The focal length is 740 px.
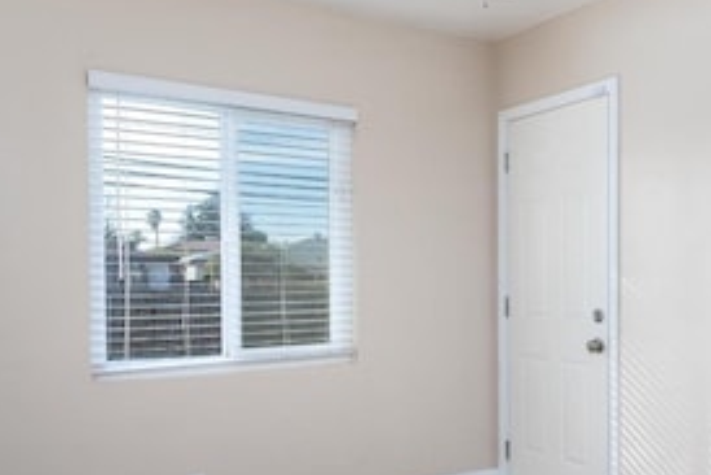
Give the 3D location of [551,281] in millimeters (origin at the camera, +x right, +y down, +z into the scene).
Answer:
(1051, 234, 3820)

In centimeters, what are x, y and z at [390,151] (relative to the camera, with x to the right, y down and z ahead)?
(21, -44, 398)

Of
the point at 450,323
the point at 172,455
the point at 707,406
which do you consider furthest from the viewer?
the point at 450,323

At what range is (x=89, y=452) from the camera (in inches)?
129

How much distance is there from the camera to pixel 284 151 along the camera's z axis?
376cm

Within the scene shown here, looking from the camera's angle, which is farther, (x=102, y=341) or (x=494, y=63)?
(x=494, y=63)

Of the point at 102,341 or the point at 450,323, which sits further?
the point at 450,323

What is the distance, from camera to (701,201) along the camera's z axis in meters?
2.99

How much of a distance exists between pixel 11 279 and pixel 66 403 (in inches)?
21.3

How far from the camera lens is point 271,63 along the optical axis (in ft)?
12.2

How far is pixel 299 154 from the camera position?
3.80 metres

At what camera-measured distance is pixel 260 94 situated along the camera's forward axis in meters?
3.68

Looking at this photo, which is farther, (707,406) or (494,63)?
(494,63)

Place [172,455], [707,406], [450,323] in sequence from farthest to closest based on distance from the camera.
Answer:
1. [450,323]
2. [172,455]
3. [707,406]

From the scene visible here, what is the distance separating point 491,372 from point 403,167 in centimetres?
127

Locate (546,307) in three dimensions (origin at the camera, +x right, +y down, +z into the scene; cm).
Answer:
(103, 38, 385)

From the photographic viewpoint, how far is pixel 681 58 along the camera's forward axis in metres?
3.11

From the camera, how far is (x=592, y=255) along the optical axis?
3544mm

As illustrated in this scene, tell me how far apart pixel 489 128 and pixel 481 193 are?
38 centimetres

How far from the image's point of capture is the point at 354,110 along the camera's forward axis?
3.89 metres

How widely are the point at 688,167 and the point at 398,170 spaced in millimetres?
1522

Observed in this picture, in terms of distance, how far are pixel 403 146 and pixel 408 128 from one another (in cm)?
11

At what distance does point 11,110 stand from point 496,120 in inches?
93.8
